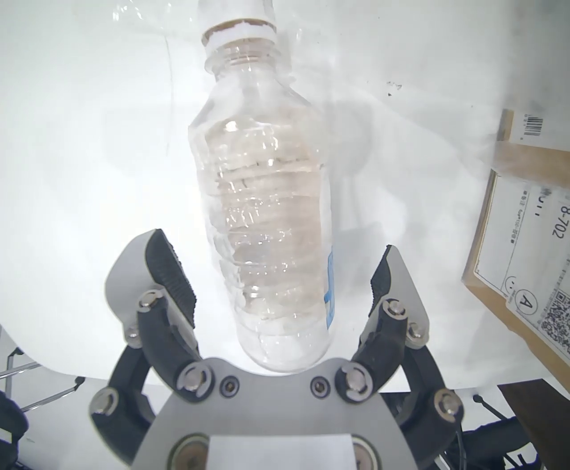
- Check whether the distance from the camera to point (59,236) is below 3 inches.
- no
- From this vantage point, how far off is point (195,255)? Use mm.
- ~169 millimetres
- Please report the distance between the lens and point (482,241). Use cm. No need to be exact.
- ~14 centimetres
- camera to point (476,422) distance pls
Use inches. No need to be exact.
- ~57 inches
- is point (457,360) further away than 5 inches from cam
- yes
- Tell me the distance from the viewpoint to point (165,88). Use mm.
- ~117 millimetres
